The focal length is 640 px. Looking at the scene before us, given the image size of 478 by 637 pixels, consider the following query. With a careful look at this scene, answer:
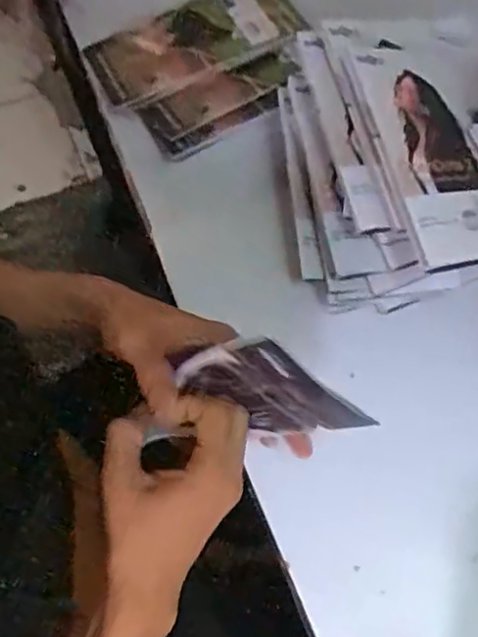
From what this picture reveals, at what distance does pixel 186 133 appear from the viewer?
62.6cm

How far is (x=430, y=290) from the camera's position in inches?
20.63

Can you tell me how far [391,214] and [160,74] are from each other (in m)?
0.290

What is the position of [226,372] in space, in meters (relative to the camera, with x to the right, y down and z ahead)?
(-0.007, 0.033, 0.371)

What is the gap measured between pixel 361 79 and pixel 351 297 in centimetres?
16.1

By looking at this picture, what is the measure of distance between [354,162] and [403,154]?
39mm

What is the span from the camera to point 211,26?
687mm

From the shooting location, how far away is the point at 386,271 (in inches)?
20.39

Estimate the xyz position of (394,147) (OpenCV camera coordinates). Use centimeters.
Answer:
(11.6, -12.2, 49.8)

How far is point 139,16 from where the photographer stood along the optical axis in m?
0.710

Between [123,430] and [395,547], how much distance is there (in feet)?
0.764

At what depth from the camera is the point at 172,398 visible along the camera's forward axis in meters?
0.372

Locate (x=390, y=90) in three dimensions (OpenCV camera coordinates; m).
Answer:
(0.115, -0.165, 0.512)

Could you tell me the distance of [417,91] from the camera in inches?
20.51

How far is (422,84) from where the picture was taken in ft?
1.734

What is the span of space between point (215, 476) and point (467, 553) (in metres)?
0.224

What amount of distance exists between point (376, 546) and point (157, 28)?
534 mm

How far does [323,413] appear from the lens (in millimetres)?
370
